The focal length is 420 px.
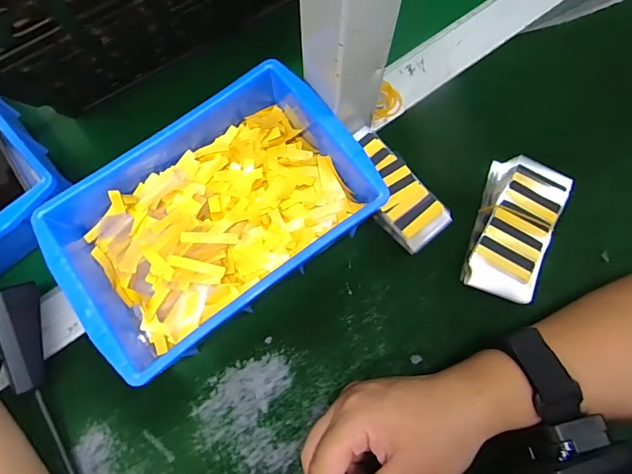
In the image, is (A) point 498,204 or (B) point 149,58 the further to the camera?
(B) point 149,58

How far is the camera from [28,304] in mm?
278

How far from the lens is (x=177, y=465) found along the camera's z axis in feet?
0.944

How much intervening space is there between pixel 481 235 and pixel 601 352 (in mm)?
104

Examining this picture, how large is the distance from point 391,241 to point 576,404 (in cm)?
15.2

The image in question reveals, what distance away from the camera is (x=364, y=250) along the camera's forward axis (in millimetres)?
323

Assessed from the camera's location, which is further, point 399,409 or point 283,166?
point 283,166

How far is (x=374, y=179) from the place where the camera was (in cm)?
26.9

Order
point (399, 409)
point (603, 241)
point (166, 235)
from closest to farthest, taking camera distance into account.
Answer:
point (399, 409) → point (166, 235) → point (603, 241)

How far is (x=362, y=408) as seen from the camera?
233 millimetres

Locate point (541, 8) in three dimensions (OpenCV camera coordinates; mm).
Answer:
(208, -211, 375)

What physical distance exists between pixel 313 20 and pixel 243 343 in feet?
0.724

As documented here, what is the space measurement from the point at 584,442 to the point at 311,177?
0.222 m

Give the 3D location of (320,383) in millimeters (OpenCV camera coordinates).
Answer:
(3, 103, 298)

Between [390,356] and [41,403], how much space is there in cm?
23.7

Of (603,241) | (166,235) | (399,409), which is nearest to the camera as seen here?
(399,409)

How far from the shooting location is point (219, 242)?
0.929 ft

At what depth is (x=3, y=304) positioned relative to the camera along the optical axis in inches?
10.42

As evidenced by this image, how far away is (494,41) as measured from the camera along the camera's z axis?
14.50 inches

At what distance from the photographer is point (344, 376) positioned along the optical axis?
0.298 meters

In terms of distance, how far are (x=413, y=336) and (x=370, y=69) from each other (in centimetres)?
18.8

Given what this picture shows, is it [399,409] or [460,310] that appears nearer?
[399,409]

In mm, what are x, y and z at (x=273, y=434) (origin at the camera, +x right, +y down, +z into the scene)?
(-29, 135, 291)
